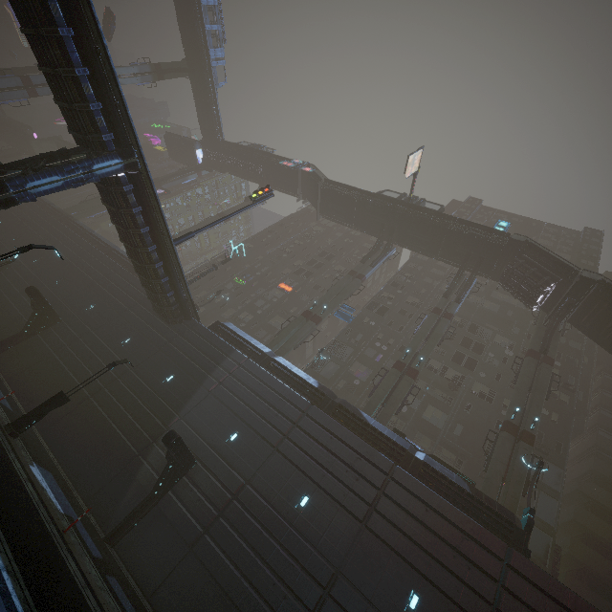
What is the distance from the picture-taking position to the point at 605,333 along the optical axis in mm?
26828

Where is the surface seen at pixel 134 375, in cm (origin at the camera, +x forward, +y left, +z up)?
(2166, 1215, -491)

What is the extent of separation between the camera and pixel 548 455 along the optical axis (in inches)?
1069

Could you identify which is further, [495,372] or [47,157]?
[495,372]

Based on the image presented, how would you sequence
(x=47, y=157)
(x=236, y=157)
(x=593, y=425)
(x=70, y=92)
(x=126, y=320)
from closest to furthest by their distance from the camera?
(x=70, y=92), (x=47, y=157), (x=126, y=320), (x=593, y=425), (x=236, y=157)

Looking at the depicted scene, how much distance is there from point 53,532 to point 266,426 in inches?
413

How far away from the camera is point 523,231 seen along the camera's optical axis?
6094cm

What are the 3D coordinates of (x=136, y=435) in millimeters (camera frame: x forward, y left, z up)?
(18562, 10296, -7860)

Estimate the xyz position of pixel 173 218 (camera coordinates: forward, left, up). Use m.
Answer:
(73.50, 31.81, 21.02)

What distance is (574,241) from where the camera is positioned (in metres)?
56.0

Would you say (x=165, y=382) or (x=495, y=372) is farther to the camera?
(x=495, y=372)

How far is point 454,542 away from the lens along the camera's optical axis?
584 inches

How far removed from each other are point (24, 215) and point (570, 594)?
58928mm

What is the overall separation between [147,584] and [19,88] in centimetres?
5409

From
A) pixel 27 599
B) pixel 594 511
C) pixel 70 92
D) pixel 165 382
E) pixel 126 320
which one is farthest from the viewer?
pixel 594 511

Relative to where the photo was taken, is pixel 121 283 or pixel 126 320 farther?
pixel 121 283

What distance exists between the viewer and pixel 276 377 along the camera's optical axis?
22.2 metres

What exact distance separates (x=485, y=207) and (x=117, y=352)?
71.8 meters

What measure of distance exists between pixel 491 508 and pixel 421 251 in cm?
2893

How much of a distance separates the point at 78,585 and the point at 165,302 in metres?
16.9

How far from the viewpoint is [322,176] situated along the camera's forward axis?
4434 cm

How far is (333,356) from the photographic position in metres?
34.9

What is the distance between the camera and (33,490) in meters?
12.0
